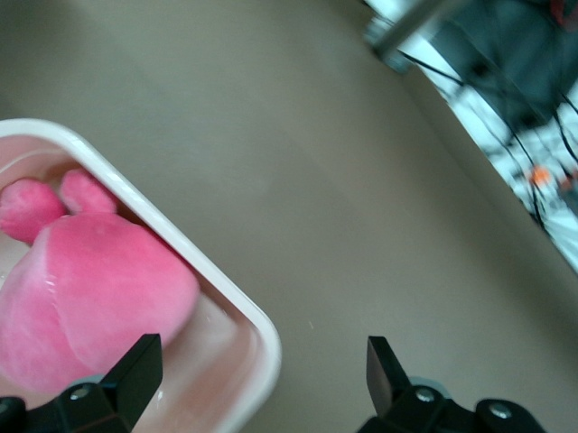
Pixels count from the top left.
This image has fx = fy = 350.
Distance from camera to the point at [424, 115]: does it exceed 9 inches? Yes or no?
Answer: yes
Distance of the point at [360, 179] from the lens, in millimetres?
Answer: ~517 millimetres
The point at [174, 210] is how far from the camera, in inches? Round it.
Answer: ~18 inches
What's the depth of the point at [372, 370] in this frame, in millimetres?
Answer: ~139 millimetres
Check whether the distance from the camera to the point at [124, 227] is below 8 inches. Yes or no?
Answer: no
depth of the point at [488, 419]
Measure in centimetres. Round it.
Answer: ~9 centimetres
